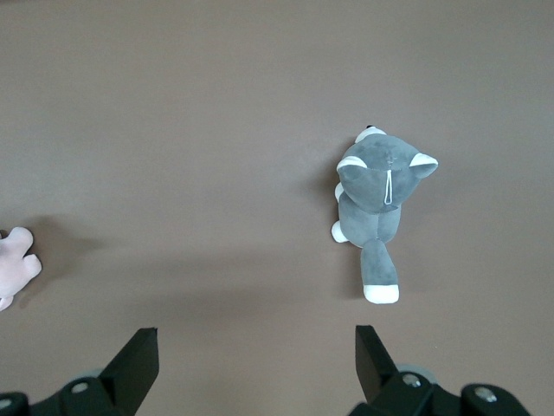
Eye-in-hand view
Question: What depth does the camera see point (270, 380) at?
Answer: 62.4 centimetres.

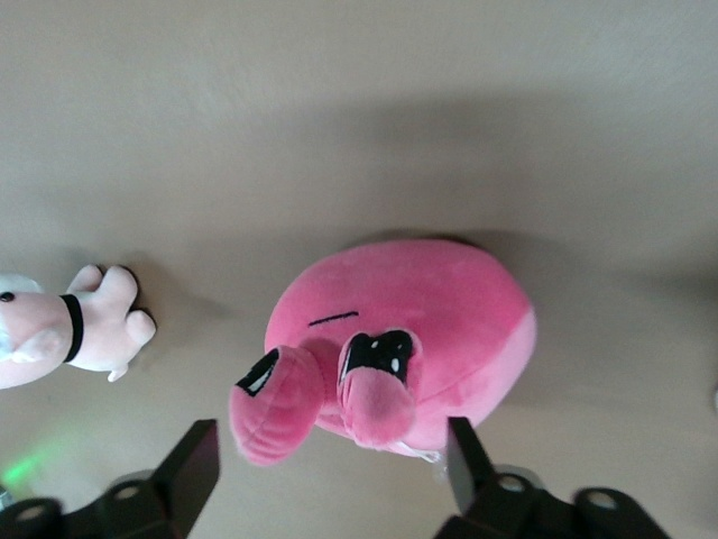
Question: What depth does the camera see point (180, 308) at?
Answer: 49.2 centimetres.

